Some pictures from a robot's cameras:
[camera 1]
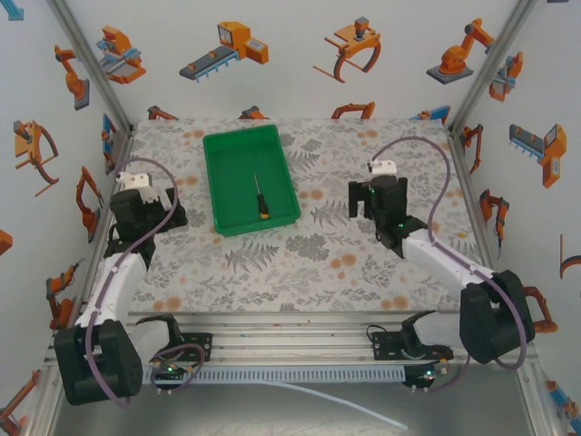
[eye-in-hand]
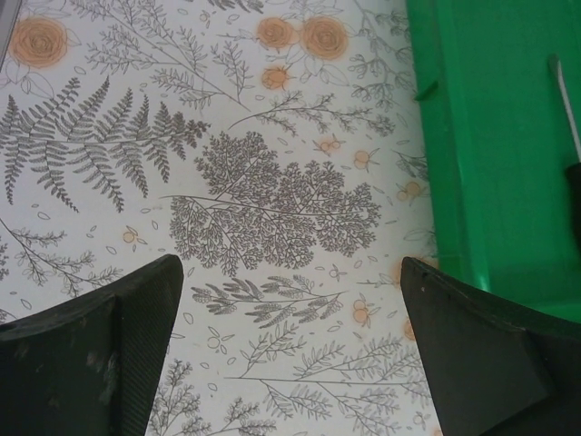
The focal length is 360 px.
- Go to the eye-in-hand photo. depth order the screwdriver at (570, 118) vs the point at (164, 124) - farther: The screwdriver at (570, 118)
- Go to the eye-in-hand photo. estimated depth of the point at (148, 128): 10.3 inches
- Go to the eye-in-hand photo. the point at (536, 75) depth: 12.2 inches
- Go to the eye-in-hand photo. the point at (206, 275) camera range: 9.9 inches
